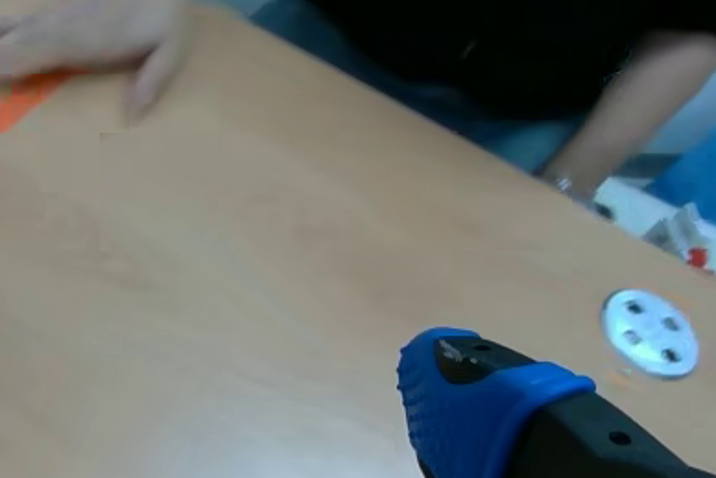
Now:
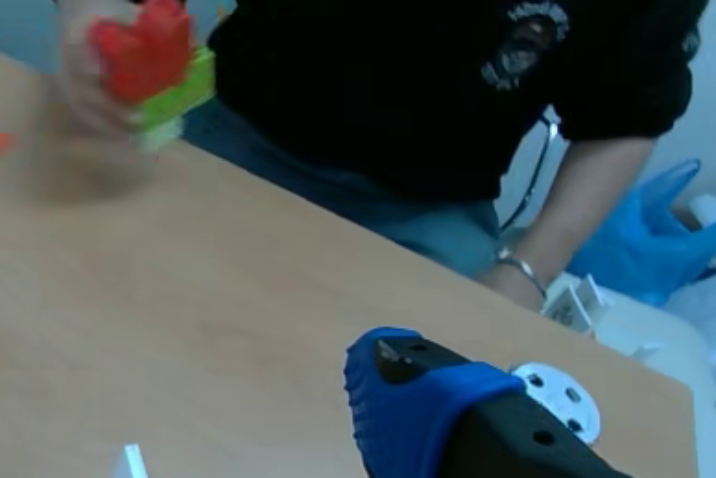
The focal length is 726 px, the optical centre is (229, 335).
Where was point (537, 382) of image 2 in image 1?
[634, 309]
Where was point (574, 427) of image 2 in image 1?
[670, 357]
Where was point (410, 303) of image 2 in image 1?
[509, 220]
